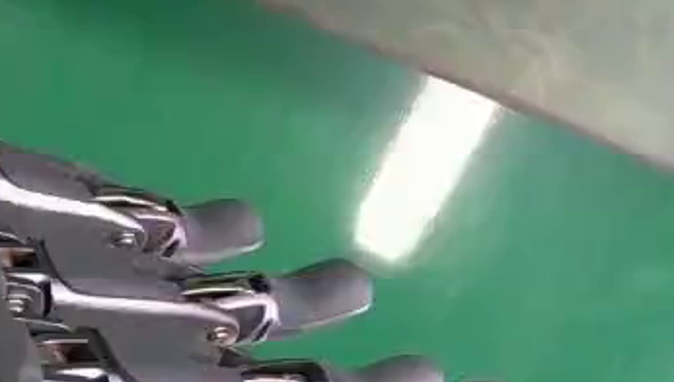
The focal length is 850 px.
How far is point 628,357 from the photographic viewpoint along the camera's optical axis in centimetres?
38.0

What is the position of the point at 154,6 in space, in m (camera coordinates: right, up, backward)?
(-0.055, 0.055, -0.248)

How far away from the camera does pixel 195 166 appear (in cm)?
27.8

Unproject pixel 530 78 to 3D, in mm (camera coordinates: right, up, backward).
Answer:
(52, 31, -226)

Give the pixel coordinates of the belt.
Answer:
(90,51)

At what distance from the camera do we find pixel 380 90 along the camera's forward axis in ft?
0.924

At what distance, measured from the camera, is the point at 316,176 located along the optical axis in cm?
29.2

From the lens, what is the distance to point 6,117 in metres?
0.252

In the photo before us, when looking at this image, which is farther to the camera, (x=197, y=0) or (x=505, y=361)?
(x=505, y=361)

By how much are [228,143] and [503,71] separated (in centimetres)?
9.8

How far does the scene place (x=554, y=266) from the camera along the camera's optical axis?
342 mm

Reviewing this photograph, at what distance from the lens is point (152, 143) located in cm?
27.0

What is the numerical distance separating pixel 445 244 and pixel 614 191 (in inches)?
2.83

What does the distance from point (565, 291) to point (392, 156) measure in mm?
105

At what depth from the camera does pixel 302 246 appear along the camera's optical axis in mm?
304

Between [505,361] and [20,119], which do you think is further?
[505,361]

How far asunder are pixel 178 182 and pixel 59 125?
0.043 meters
